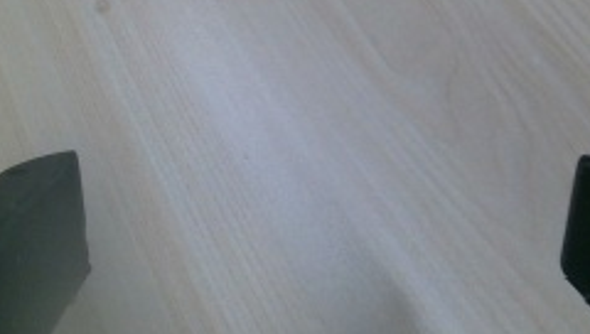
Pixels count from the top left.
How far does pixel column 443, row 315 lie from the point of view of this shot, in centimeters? It's roughly 15.9cm from the lens.
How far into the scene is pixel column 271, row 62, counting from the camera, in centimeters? The camera is 18.7cm from pixel column 271, row 62.
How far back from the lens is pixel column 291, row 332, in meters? Its depth is about 0.156m.
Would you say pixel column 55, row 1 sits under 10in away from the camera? Yes.
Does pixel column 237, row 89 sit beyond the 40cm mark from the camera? No.
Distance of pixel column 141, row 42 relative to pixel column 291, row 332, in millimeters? 112mm or so.
